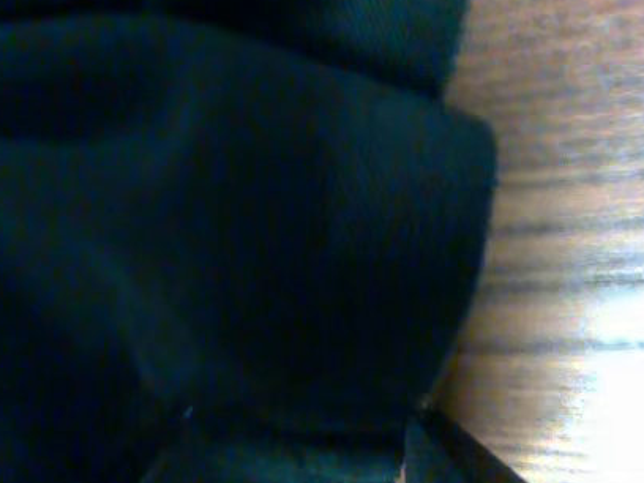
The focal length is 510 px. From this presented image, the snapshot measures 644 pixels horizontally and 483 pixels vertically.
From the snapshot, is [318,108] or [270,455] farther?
[270,455]

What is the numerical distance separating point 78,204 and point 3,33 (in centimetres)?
3.4

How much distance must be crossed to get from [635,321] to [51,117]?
0.340ft

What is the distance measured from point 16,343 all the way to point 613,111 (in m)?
0.11

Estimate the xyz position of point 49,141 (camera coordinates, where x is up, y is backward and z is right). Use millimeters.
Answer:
(18, -90, -49)

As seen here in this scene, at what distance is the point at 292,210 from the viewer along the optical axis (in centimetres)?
8.2

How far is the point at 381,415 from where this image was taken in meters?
0.09

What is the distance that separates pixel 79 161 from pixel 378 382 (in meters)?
0.07

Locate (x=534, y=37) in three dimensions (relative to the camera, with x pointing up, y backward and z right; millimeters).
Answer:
(30, -77, 31)

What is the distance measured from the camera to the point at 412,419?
0.303ft

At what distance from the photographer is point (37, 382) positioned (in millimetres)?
101

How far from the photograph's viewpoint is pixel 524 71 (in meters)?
0.08

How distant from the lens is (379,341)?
3.45 inches

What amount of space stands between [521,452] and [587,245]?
39 mm

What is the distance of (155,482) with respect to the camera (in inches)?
2.77

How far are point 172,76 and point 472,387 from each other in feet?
0.24

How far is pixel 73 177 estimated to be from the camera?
8.8 centimetres

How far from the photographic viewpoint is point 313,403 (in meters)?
0.09

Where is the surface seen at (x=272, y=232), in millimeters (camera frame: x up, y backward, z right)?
(1, -83, -8)
